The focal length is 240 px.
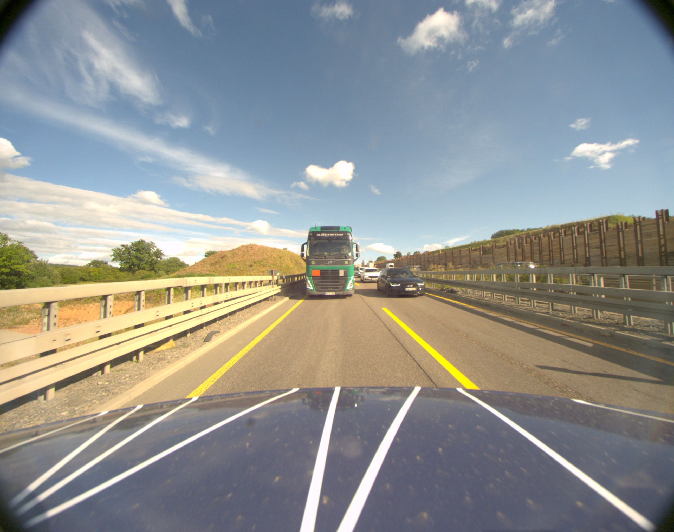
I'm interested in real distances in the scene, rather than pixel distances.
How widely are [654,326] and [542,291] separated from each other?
2.71 meters

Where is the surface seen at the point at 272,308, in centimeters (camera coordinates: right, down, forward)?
(-273, 163, 976)

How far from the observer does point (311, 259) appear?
11423 mm

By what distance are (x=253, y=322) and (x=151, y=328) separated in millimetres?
3275

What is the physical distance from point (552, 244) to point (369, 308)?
26.5m

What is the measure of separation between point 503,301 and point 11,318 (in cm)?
1210

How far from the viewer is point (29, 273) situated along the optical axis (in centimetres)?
6402

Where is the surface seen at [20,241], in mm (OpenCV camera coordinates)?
(-80173, -6852, 59625)

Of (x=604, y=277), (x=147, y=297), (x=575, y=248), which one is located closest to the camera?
(x=147, y=297)

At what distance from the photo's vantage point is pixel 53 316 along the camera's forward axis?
8.74 feet

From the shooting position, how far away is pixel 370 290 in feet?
53.7

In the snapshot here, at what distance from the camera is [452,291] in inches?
502

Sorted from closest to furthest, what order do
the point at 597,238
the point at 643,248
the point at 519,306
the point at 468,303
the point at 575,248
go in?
the point at 519,306
the point at 468,303
the point at 643,248
the point at 597,238
the point at 575,248

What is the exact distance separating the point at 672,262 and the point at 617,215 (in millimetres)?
55574

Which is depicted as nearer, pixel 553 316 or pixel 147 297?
pixel 147 297

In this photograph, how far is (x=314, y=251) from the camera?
44.0 feet

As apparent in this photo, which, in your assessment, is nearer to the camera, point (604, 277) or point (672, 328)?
point (672, 328)

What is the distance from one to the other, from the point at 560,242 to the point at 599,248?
3766mm

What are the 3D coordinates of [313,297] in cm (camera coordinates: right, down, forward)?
(-128, 148, 1213)

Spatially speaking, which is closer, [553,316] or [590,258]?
[553,316]

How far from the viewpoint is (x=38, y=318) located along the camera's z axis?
2521 mm

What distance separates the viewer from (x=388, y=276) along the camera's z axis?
14043 millimetres

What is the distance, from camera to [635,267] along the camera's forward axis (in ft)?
58.4
